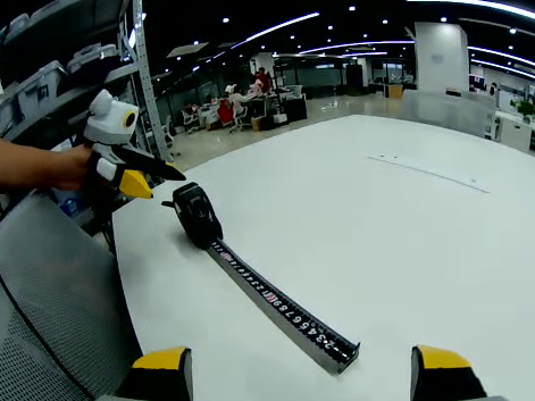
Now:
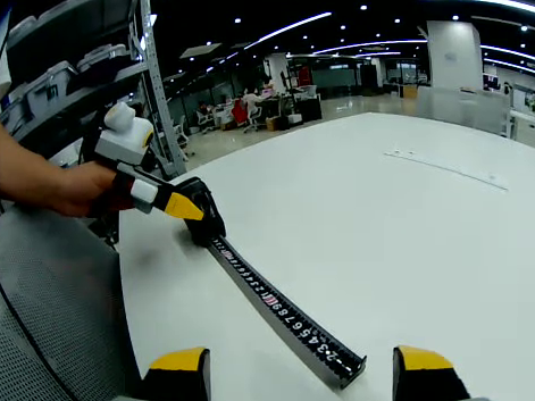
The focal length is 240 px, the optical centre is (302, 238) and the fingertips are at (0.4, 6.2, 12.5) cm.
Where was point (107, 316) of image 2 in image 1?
[112, 317]
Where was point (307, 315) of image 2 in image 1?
[305, 309]
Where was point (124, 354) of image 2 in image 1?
[131, 353]
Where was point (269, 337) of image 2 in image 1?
[271, 331]
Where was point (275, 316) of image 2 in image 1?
[276, 311]
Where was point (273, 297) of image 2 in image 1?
[273, 294]
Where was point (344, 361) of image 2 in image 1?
[340, 349]
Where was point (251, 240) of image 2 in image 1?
[248, 242]
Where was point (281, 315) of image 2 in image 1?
[281, 310]
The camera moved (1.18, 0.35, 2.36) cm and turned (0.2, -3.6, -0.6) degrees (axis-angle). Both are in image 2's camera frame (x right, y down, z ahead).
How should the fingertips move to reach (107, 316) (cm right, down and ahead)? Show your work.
In image 1: (112, 317)
Lens distortion: too large to triangulate
Estimated depth ≈ 21.4 cm
Right of the camera ≈ -24.4 cm
Down from the camera ≈ 9.7 cm
Offset = (right, down, depth) - fingertips = (-24.4, 9.7, 21.4) - (0.4, 6.2, 12.5) = (-24.8, 3.5, 8.9) cm
If I closed now, would that point be between the fingertips? no
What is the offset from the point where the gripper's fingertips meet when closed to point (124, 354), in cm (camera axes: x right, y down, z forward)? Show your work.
In image 1: (131, 353)
Lens distortion: too large to triangulate
Estimated depth ≈ 19.3 cm
Right of the camera ≈ -20.3 cm
Down from the camera ≈ 13.3 cm
Offset = (right, down, depth) - fingertips = (-20.3, 13.3, 19.3) - (0.4, 6.2, 12.5) = (-20.7, 7.1, 6.8) cm
If I closed now, would that point be between the fingertips? no
